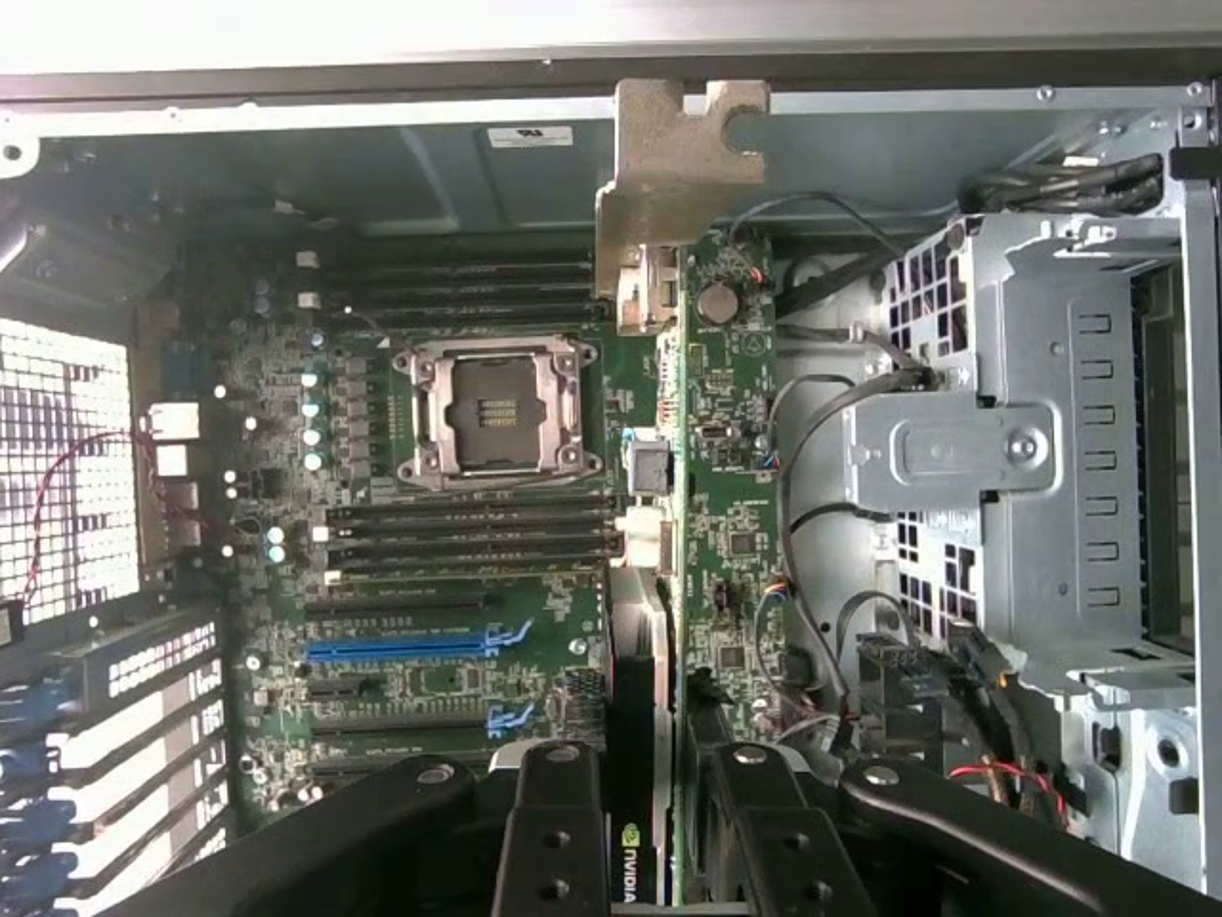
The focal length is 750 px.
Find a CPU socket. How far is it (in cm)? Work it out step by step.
Pixel: (499, 400)
Edge pixels: (414, 416), (580, 408)
Apparent size = sqrt((580 - 414)**2 + (416 - 408)**2) = 166 px
True size ~ 8.4 cm
Distance from the camera = focal length * true size / apparent size = 750 * 8.4 / 166 = 38.0 cm
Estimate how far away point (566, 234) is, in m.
0.379
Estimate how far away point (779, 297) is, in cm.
39.7
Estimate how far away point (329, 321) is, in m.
0.376
